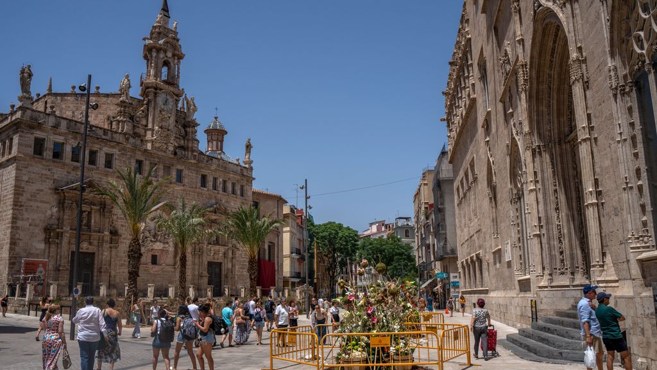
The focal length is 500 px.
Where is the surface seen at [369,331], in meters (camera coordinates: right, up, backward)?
(0.79, -2.79, -9.50)

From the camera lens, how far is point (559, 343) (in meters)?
11.3

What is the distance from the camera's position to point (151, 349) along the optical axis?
16438 mm

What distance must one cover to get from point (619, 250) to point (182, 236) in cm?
2791

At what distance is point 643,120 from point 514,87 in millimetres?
8700

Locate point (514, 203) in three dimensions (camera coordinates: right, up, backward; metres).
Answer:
(6.96, -0.68, -18.66)

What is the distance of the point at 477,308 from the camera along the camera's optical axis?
12.0 m

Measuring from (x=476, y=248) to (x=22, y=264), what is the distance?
27.1m

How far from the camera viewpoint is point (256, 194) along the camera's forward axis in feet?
192

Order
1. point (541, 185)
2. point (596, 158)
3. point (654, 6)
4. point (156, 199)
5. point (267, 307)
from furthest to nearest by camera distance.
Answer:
point (156, 199) > point (267, 307) > point (541, 185) > point (596, 158) > point (654, 6)

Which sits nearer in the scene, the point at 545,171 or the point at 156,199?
the point at 545,171

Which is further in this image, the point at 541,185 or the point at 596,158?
the point at 541,185

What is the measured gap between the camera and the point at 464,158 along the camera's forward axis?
31.2 metres

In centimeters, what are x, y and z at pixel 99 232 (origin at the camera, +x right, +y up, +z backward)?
(-1624, -339, -3547)

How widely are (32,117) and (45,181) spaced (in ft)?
13.9

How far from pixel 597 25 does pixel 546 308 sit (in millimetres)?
7909

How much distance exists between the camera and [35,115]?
3272 centimetres

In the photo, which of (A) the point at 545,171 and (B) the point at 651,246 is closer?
(B) the point at 651,246

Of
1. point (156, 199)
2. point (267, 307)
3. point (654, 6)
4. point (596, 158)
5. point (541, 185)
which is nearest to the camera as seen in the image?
point (654, 6)

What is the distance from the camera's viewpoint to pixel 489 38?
2177 cm

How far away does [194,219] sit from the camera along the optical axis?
33.9 meters

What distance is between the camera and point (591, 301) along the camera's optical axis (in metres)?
8.42

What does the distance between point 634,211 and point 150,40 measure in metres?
41.6
